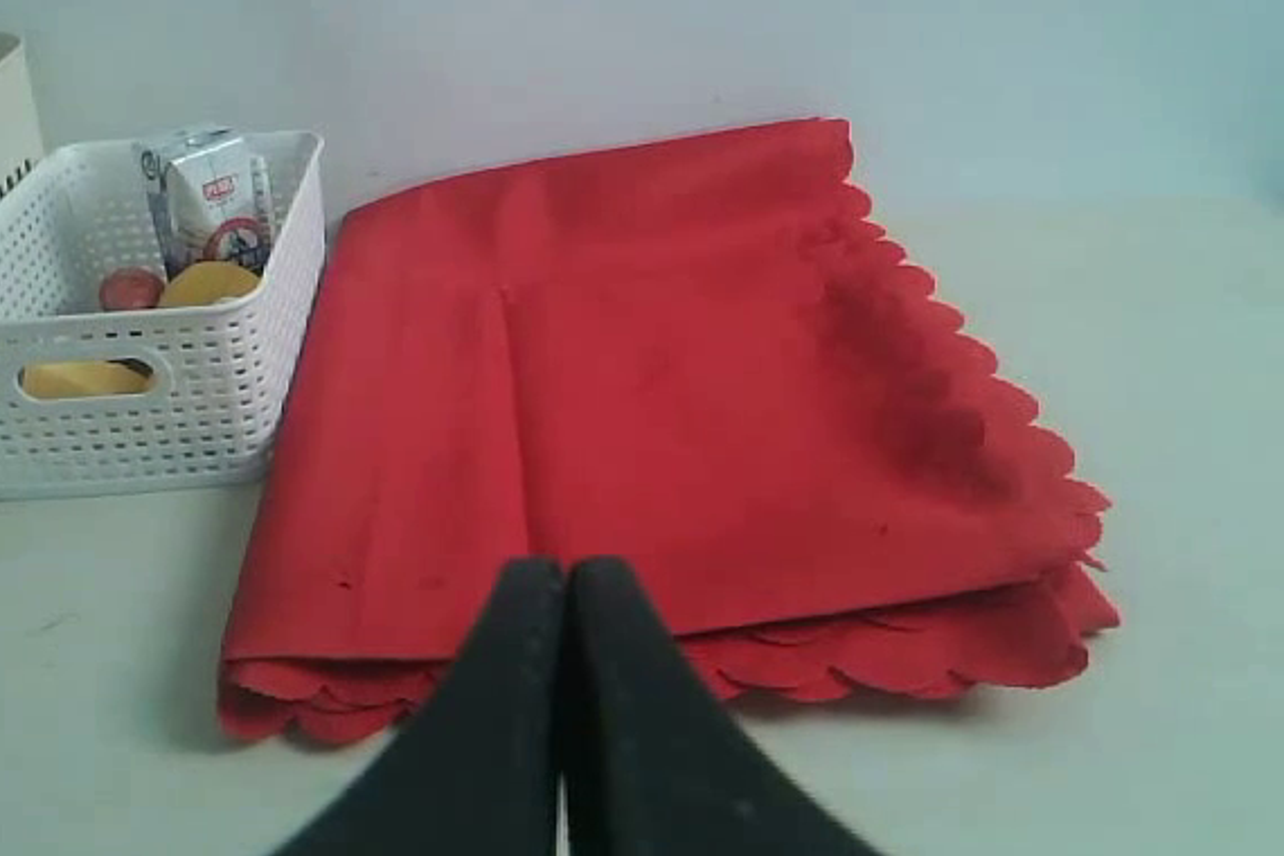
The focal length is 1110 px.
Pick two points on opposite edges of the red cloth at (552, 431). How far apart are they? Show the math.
True span ≈ 31.0 cm
Endpoints: (277, 452), (1027, 397)
Span in the image = √((1027 - 277)² + (452 - 397)²) = 752 px
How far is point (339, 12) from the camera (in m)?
0.639
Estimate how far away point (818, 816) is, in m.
0.072
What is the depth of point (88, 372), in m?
0.450
